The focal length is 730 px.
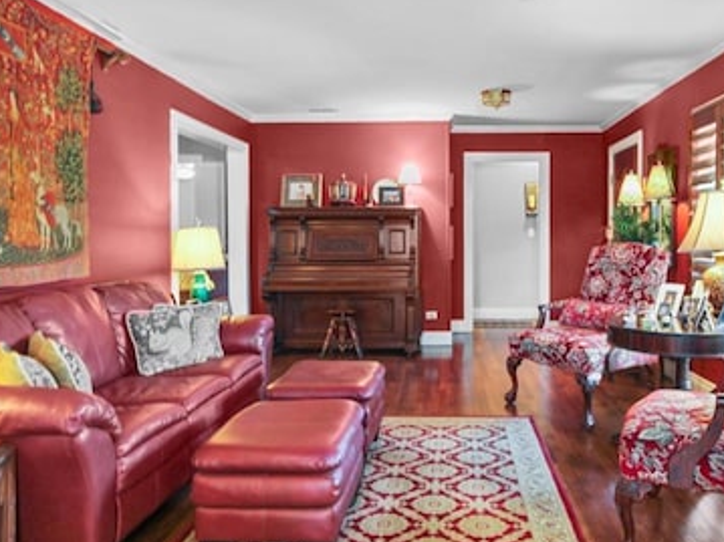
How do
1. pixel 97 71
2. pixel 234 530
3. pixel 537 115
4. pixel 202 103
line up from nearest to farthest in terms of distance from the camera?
pixel 234 530, pixel 97 71, pixel 202 103, pixel 537 115

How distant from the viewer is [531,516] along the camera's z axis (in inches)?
113

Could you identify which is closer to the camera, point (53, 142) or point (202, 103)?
point (53, 142)

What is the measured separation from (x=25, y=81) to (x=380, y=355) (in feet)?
13.9

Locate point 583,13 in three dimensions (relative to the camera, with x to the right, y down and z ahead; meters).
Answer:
(1.25, -1.44, 4.06)

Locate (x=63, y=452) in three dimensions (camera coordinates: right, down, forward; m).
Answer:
(-0.91, 0.56, 2.30)

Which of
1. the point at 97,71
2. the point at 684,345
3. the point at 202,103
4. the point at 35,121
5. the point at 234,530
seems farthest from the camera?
the point at 202,103

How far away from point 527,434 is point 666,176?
2.58 meters

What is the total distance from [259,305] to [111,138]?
3.16 meters

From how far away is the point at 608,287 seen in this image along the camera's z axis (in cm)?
497

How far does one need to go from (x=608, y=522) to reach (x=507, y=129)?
233 inches

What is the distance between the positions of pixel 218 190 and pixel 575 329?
569cm

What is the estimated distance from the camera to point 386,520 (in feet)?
9.44

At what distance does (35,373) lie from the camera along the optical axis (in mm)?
2785

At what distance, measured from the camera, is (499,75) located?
5612 millimetres

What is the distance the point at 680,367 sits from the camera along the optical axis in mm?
3624

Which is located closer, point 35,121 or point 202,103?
point 35,121

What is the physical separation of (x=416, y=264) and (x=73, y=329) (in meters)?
3.98

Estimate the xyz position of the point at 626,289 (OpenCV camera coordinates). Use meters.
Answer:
(1.81, 0.13, 4.85)

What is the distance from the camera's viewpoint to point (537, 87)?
603 cm

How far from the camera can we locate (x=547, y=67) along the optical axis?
5338mm

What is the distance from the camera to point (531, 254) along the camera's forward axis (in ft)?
32.8

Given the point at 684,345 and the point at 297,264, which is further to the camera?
the point at 297,264
